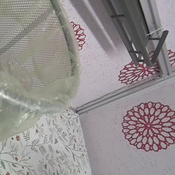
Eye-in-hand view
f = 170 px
<question>At what distance from the camera does the spot at pixel 89,31 appear?
[1] 41.6 inches [2] 24.0 inches</question>
<answer>[2] 24.0 inches</answer>
<question>please estimate depth for the spot at pixel 38,167
[1] 8.5 inches [2] 18.7 inches</question>
<answer>[2] 18.7 inches</answer>
<question>Checking: how far is the spot at pixel 27,47 from my camera right now?
[1] 10.8 inches [2] 6.2 inches</question>
<answer>[1] 10.8 inches</answer>
<question>Along the viewing direction, how far away is the spot at pixel 48,18?
[1] 5.3 inches [2] 10.6 inches</question>
<answer>[2] 10.6 inches</answer>
